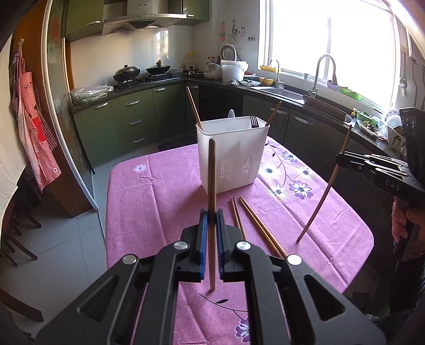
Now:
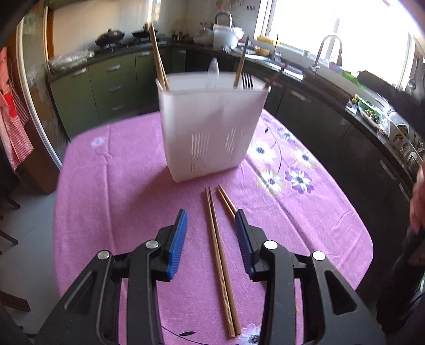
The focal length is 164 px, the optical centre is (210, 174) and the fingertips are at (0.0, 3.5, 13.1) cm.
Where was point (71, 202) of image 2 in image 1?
[124, 211]
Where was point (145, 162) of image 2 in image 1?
[184, 182]
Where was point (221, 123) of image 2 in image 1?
[239, 153]
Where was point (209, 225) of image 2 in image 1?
[235, 222]
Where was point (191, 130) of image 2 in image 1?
[220, 159]
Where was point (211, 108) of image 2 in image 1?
[232, 143]
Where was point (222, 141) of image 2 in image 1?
[240, 165]
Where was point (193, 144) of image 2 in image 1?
[222, 169]
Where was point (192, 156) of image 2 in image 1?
[220, 177]
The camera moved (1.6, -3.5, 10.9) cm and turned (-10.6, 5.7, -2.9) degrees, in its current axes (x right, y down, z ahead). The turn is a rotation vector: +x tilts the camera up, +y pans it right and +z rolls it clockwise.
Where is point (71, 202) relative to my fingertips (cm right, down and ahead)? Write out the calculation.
Same point in image 1: (124, 211)
Lens distortion: too large to triangulate
Depth by eye ≈ 21.3 cm
Right of the camera ≈ -25.2 cm
Down from the camera ≈ 5.1 cm
Offset = (right, down, depth) - fingertips = (-25.2, 5.1, 21.3) - (0.0, 3.5, 13.1) = (-25.2, 1.6, 8.2) cm
Would the fingertips close on that exact spot? no
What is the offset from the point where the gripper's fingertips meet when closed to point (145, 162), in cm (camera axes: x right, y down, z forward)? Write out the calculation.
Same point in image 1: (184, 182)
Lens distortion: too large to triangulate
Depth by eye ≈ 29.2 cm
Right of the camera ≈ -12.2 cm
Down from the camera ≈ -2.3 cm
Offset = (right, down, depth) - fingertips = (-12.2, -2.3, 29.2) - (0.0, 3.5, 13.1) = (-12.2, -5.8, 16.1) cm
Would the fingertips close on that exact spot? no
